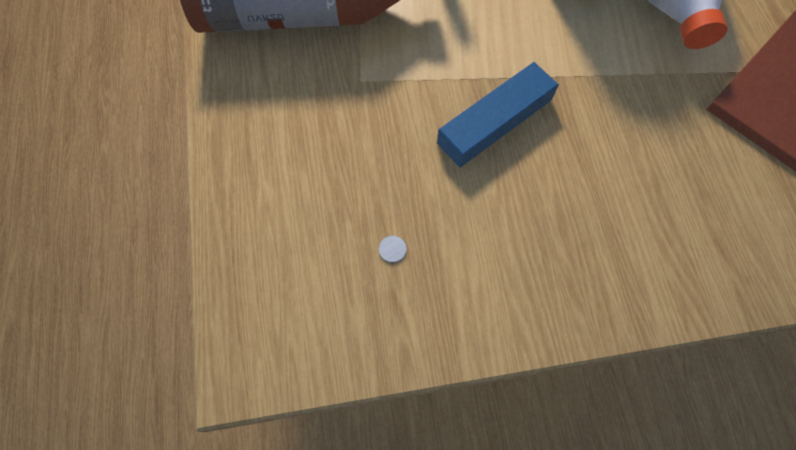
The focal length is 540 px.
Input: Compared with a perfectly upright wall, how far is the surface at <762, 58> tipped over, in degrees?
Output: 89
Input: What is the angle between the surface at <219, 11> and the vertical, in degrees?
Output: 13
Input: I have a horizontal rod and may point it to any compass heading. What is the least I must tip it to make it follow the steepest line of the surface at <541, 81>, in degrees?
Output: 0
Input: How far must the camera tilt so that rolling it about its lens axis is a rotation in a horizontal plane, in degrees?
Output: 21
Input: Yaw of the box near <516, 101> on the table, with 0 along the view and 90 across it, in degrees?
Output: 52
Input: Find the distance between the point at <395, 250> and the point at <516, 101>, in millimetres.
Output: 145
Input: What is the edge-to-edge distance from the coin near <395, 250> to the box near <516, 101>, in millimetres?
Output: 72
